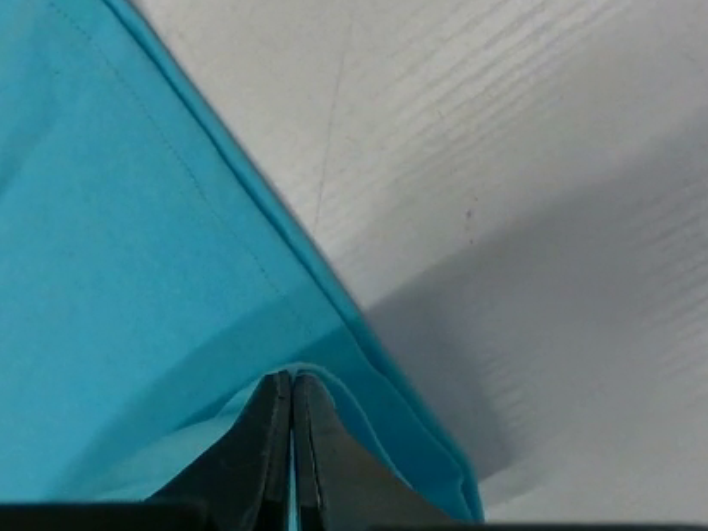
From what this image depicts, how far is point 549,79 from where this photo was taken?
0.523ft

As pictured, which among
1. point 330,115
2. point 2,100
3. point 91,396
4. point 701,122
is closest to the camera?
point 701,122

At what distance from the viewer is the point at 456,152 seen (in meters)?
0.17

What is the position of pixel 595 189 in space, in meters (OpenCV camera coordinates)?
(0.055, -0.017, 0.162)

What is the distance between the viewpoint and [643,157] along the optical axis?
0.516 feet

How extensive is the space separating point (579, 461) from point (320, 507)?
0.405 feet

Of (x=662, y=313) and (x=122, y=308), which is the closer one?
(x=662, y=313)

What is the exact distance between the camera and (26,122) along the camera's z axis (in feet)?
0.67

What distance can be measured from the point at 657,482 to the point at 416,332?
0.235 ft

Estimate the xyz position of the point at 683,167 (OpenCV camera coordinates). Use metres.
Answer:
(0.072, -0.021, 0.155)

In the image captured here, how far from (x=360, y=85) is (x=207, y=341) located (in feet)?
0.29

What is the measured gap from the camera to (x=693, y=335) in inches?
6.42

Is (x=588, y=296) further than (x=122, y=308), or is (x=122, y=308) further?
(x=122, y=308)

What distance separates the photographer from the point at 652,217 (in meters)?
0.16

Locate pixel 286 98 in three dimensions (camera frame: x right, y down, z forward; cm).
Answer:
(-1.8, -4.3, 18.0)

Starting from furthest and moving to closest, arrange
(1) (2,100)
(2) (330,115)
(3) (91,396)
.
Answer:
(3) (91,396) → (1) (2,100) → (2) (330,115)

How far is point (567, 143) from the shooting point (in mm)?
161

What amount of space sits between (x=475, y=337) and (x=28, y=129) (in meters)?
0.15

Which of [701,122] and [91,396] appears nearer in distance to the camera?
[701,122]

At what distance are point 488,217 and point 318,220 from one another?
45 mm

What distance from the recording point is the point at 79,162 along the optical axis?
203 millimetres

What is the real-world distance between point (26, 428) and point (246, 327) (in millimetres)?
109

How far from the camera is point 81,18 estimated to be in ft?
0.62
